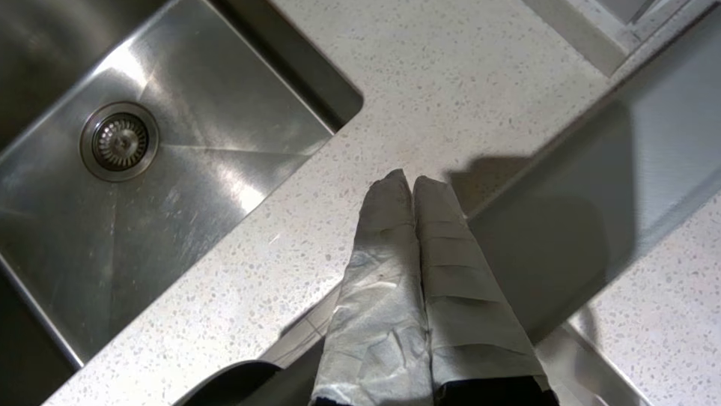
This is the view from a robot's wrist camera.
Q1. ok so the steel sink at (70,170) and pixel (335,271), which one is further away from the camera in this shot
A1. The steel sink at (70,170)

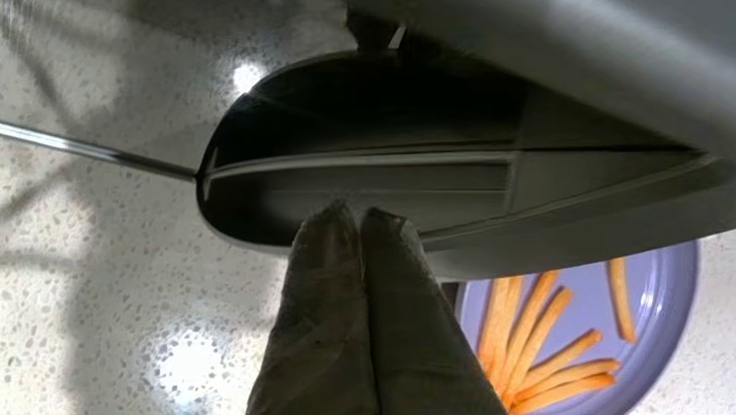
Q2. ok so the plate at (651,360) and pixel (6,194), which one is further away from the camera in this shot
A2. The plate at (651,360)

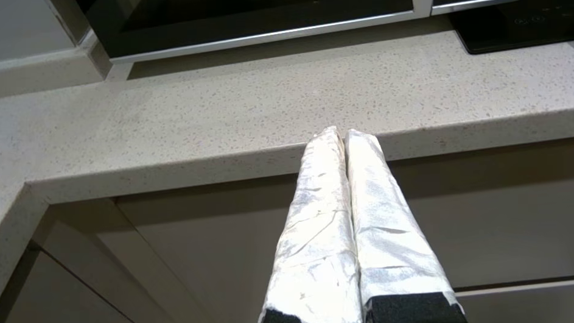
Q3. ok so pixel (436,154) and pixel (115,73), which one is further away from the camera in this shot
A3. Pixel (115,73)

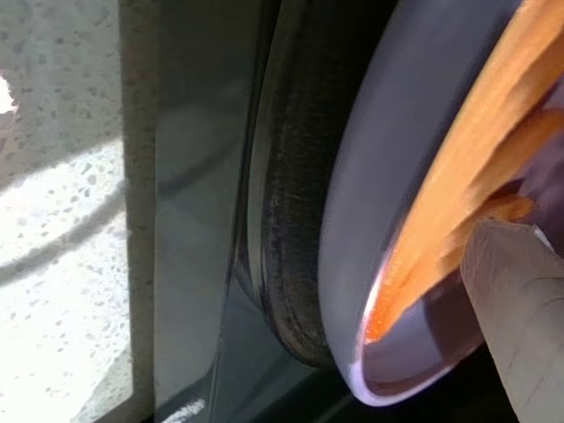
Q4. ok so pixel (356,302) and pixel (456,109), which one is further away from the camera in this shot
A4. Pixel (356,302)

